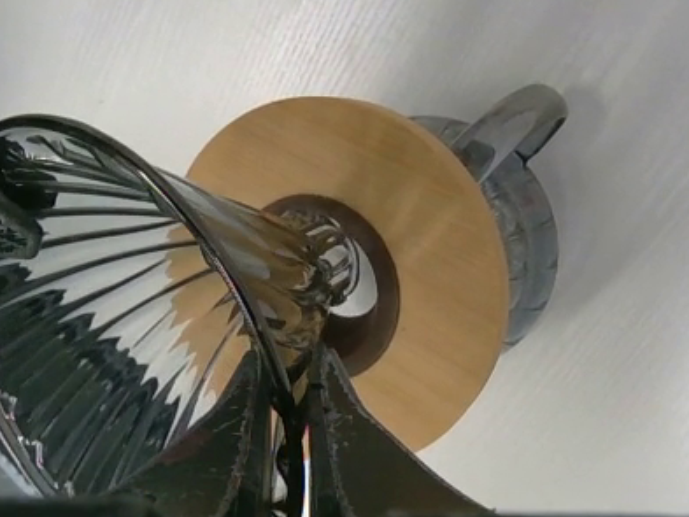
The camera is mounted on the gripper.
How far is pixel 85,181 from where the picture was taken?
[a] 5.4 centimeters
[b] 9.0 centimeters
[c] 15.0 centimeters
[c] 15.0 centimeters
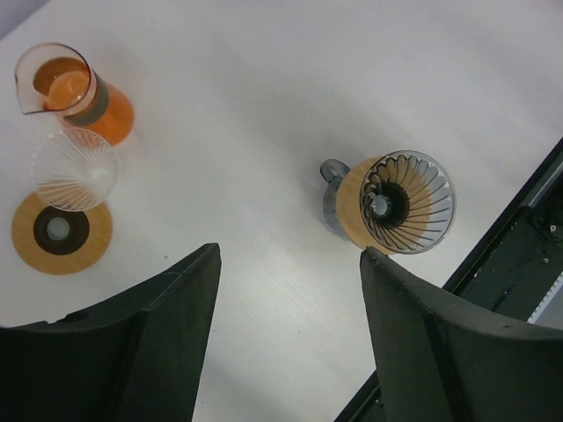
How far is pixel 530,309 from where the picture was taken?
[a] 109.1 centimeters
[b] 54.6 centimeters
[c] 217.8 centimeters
[b] 54.6 centimeters
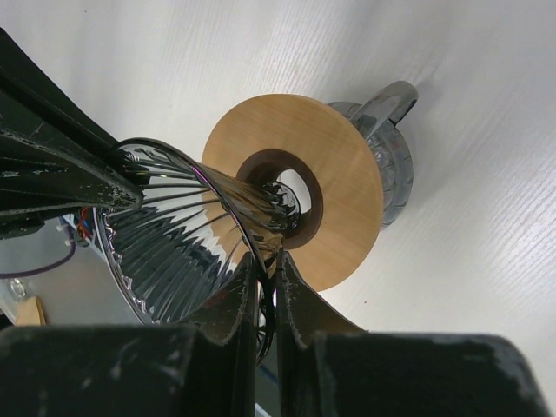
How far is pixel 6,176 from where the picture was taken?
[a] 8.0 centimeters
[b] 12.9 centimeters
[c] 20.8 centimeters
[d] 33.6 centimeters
[b] 12.9 centimeters
